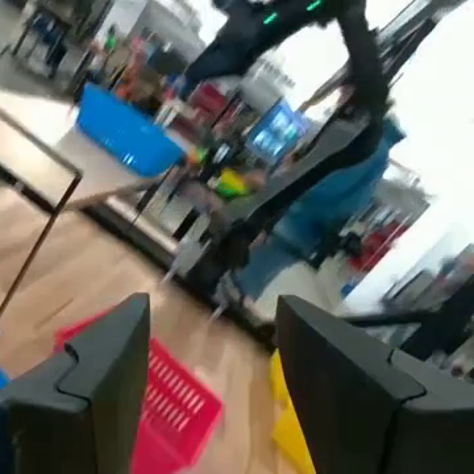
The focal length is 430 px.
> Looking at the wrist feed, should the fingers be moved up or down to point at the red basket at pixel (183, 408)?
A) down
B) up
A
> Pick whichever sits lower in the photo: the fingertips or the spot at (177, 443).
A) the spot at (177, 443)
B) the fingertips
A
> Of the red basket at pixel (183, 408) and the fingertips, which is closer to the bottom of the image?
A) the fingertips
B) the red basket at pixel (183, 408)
B
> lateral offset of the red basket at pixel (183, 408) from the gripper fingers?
1.0 cm left
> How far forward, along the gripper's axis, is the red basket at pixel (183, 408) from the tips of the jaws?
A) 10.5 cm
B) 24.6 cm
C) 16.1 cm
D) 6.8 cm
B
